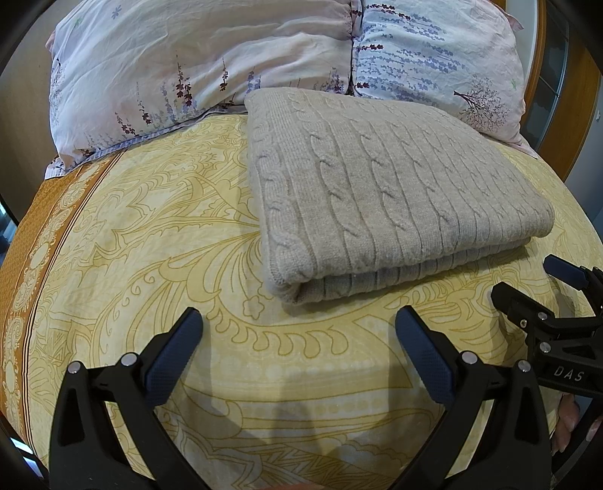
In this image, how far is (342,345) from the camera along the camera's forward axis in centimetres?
10.3

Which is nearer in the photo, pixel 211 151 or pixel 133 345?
pixel 133 345

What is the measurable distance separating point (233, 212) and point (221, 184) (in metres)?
0.04

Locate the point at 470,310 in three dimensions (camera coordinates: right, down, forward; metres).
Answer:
(0.105, 0.040, 0.110)

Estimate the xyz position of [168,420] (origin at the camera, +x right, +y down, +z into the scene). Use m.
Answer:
(-0.063, 0.084, 0.073)

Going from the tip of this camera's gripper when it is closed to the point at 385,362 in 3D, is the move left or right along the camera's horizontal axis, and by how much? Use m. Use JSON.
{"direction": "right", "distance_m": 0.041}

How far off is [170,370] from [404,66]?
38.7 centimetres

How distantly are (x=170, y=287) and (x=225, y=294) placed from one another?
3.6 centimetres

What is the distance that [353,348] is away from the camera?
0.331 ft

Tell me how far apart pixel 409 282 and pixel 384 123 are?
0.344 ft

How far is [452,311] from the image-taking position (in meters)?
0.11

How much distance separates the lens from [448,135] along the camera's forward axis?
5.77 inches

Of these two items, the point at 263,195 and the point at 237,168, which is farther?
the point at 237,168

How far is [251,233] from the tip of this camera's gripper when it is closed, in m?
0.06

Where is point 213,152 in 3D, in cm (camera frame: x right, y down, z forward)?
(-8.7, -9.3, 20.5)

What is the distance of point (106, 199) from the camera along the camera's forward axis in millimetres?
177

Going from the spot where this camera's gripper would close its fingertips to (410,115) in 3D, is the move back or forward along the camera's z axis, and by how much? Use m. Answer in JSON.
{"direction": "forward", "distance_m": 0.029}

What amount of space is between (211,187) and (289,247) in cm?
12.1

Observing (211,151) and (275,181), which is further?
(211,151)

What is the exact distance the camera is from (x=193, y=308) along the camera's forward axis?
0.328 ft

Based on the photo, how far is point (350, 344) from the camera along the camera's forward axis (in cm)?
10.2

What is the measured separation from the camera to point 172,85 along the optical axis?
20.5 centimetres

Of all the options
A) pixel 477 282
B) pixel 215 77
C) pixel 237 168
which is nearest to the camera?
pixel 477 282

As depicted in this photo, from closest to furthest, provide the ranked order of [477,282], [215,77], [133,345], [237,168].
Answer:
[133,345] → [477,282] → [237,168] → [215,77]

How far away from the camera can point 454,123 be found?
179 mm

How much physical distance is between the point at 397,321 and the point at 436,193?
71 mm

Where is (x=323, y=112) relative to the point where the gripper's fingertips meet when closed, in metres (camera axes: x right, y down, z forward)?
(0.016, -0.123, 0.004)
